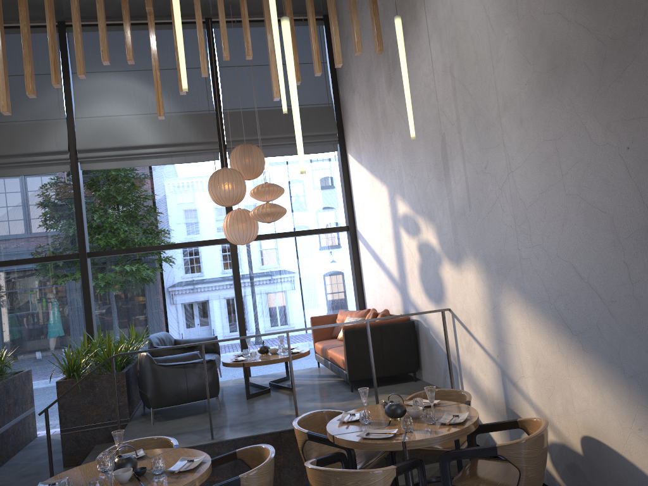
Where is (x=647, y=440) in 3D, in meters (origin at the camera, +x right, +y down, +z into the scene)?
(1.76, 1.08, 3.05)

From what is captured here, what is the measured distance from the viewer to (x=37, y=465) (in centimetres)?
610

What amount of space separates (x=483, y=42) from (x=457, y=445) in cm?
305

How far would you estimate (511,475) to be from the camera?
363 centimetres

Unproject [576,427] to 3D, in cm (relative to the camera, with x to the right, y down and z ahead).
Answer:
(165, 120, 366)

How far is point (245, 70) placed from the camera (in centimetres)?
848

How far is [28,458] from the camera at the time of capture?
643 centimetres

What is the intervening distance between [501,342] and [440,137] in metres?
1.95

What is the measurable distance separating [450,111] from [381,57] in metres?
1.97

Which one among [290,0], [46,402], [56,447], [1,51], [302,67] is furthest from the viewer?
[302,67]

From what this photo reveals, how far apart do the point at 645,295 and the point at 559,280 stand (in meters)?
0.73

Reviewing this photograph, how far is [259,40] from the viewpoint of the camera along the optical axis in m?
8.56

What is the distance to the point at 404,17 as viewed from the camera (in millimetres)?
5788

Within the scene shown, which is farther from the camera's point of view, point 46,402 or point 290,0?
point 46,402

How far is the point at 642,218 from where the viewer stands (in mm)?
2915

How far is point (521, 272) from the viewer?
13.5 feet

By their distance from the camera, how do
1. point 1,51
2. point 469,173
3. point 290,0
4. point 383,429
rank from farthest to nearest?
point 290,0
point 1,51
point 469,173
point 383,429

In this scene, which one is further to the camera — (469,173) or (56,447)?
(56,447)

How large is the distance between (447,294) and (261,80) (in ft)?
15.6

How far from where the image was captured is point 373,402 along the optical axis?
5589 mm

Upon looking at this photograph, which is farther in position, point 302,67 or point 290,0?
point 302,67

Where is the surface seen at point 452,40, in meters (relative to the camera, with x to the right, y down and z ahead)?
(1.10, -1.73, 4.79)

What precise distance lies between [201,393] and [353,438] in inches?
105
